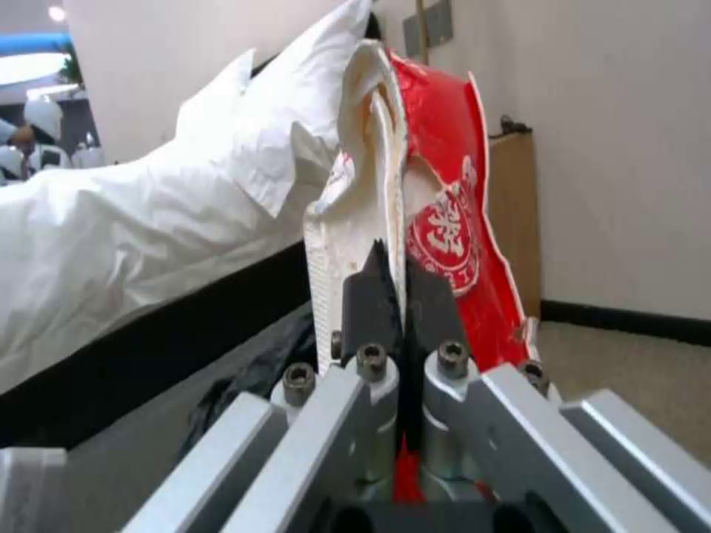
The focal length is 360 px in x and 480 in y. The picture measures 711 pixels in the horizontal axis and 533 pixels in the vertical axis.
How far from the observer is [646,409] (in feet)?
2.423

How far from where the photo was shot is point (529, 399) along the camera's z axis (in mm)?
71

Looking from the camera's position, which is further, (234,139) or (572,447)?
(234,139)

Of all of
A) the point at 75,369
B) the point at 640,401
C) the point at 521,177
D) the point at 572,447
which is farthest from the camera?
the point at 521,177

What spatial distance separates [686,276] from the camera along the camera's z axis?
0.856m

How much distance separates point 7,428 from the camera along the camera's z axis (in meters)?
0.587

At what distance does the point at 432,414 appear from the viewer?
3.56 inches

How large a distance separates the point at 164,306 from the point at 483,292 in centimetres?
75.3

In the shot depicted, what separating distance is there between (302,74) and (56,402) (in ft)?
3.229

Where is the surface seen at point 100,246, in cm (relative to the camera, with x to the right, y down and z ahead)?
(-46.3, -2.6, 64.3)

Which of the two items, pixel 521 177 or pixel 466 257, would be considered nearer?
pixel 466 257

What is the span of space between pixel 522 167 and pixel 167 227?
0.868 m

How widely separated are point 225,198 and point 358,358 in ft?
2.602

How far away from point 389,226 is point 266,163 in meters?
0.767

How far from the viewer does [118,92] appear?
8.465ft

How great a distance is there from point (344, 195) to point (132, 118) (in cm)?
308.8

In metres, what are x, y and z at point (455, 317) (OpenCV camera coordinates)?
(0.028, 0.011, 0.105)

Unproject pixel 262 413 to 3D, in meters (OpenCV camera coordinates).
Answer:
(-0.019, 0.023, 0.074)

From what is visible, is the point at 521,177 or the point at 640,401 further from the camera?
the point at 521,177

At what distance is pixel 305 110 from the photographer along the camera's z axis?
3.895 ft

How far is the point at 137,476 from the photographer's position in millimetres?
684

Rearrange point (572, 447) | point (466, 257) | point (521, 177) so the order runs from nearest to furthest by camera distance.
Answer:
point (572, 447)
point (466, 257)
point (521, 177)

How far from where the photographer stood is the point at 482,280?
0.490 ft
